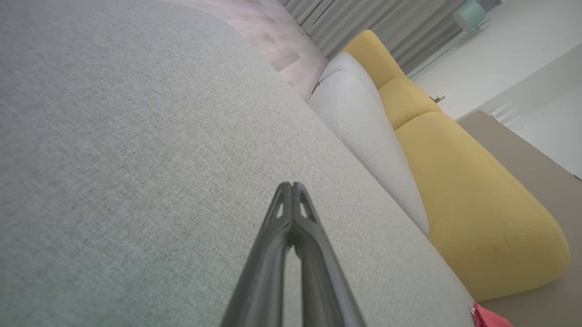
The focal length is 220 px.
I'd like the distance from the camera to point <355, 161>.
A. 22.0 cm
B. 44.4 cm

B

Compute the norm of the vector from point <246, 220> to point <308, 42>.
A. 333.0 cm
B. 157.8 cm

A

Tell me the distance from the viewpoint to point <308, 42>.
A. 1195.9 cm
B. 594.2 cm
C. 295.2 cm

C

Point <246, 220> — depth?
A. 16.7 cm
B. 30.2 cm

A

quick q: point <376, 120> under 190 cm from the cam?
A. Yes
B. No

A

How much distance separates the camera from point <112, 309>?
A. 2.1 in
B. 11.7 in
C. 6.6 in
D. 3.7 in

D

